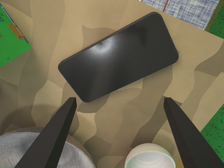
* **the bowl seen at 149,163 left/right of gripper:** Right.
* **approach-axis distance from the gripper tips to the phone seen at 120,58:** 8.8 centimetres.
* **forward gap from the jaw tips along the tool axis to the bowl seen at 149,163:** 8.7 centimetres.
